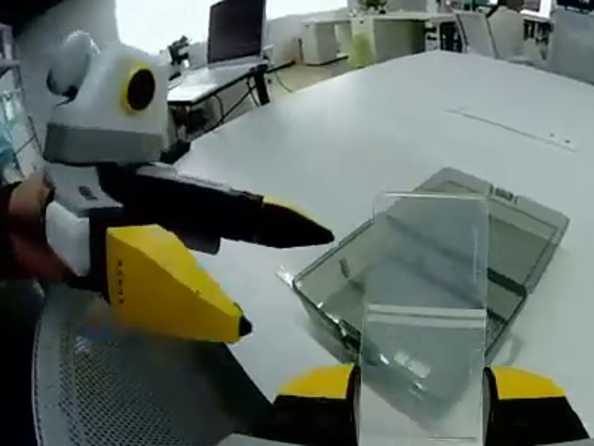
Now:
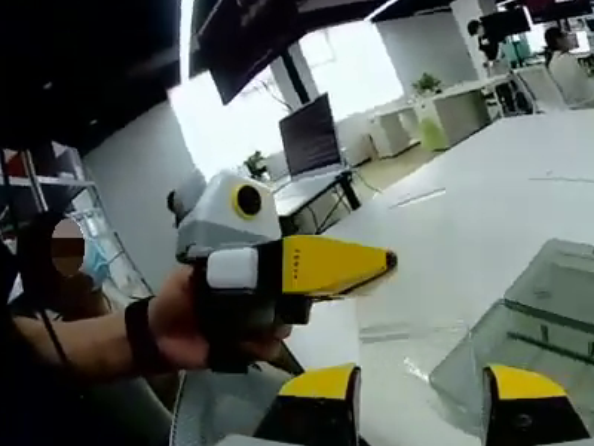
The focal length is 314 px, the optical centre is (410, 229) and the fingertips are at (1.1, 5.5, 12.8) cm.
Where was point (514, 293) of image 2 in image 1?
[398, 212]
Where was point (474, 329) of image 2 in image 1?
[350, 240]
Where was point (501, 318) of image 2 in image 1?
[381, 235]
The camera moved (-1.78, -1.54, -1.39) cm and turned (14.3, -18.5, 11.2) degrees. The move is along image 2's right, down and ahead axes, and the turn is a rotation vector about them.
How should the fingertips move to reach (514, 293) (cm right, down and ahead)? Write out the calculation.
Match in image 1: (398, 212)
Lens distortion: small
Without the rotation = (398, 212) rotated by (-14.3, 18.5, -11.2) degrees = (507, 285)
Disparity in y = 285 - 293 = -8 px, too small to triangulate
Depth by eye ≈ 32.5 cm
Right of the camera ≈ 11.3 cm
Down from the camera ≈ 7.0 cm
From the fingertips = (right, down, depth) - fingertips = (11.3, 7.0, 32.5) - (1.1, 5.5, 12.8) = (10.2, 1.5, 19.7) cm
Would closing now pinch that exact spot? no
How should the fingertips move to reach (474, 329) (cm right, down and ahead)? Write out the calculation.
Match in image 1: (350, 240)
Lens distortion: too large to triangulate
Depth by eye ≈ 29.7 cm
Right of the camera ≈ 6.4 cm
Down from the camera ≈ 10.0 cm
From the fingertips = (right, down, depth) - fingertips = (6.4, 10.0, 29.7) - (1.1, 5.5, 12.8) = (5.3, 4.5, 16.9) cm
Would closing now pinch that exact spot? no
